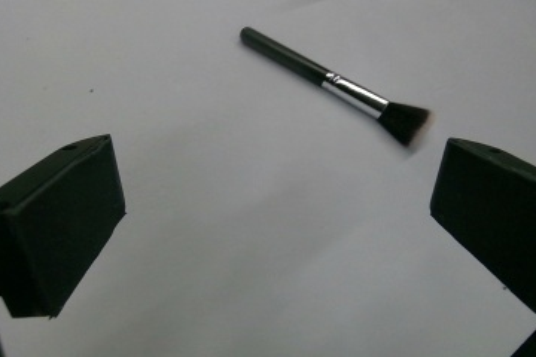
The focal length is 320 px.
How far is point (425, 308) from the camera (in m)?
0.17
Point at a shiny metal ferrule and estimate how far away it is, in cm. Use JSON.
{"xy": [347, 89], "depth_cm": 22.4}
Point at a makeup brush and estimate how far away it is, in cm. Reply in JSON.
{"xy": [402, 118], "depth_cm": 21.4}
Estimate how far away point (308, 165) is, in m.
0.20
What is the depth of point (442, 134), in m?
0.22
